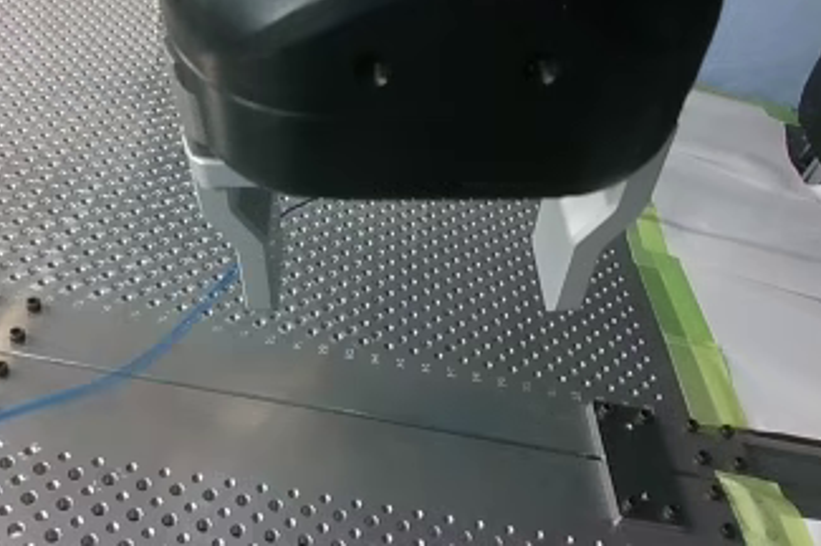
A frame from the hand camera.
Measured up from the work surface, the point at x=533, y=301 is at 0.0 in.
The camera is 16.4 in above the work surface.
